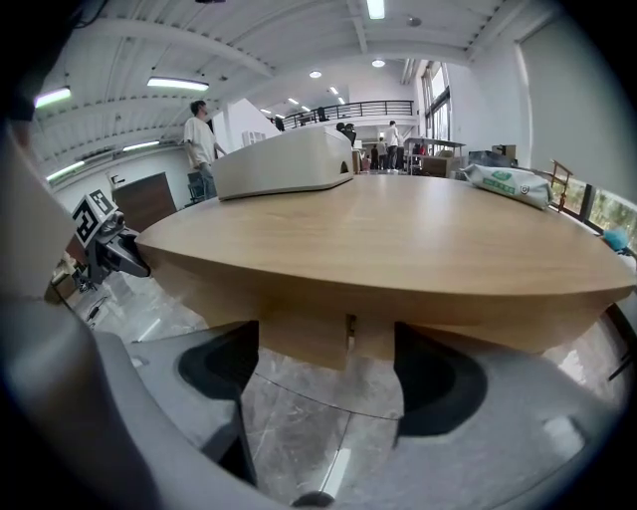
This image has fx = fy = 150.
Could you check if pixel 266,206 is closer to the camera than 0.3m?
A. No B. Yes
B
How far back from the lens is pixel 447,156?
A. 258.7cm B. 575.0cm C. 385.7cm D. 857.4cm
A
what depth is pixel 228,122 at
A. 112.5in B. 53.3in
A
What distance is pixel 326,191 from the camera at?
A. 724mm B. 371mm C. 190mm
C
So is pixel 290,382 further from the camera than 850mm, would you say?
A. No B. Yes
A
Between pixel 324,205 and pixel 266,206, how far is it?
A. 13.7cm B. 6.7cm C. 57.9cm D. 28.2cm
B
